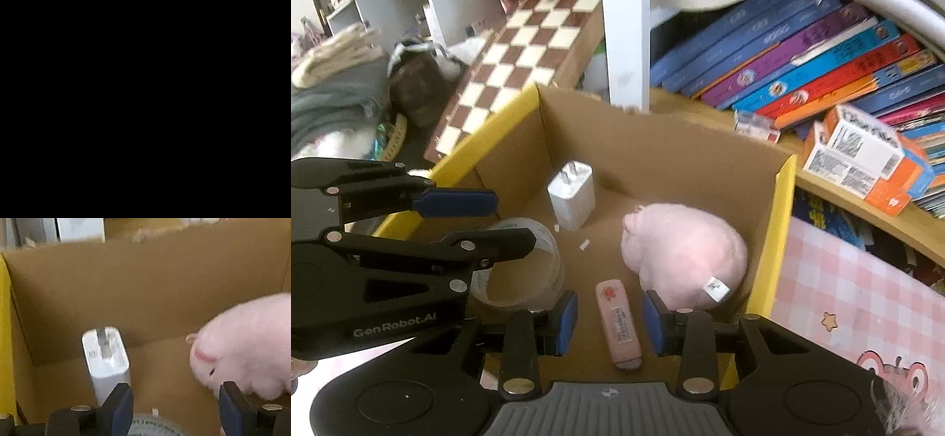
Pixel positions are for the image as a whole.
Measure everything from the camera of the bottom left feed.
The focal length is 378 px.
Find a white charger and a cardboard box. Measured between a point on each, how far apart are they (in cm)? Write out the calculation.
White charger: pixel (105, 362), depth ~ 25.0 cm
Cardboard box: pixel (2, 335), depth ~ 18.6 cm
Gap in the image plane ~ 5.1 cm
Depth gap = 25.0 - 18.6 = 6.4 cm
Total distance = sqrt(gap in the image plane**2 + depth gap**2) = sqrt(5.1**2 + 6.4**2) = 8.2 cm
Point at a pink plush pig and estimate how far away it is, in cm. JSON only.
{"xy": [269, 344], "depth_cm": 24.5}
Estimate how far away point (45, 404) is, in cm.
27.5
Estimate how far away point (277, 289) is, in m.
0.341
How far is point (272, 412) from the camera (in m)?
0.102
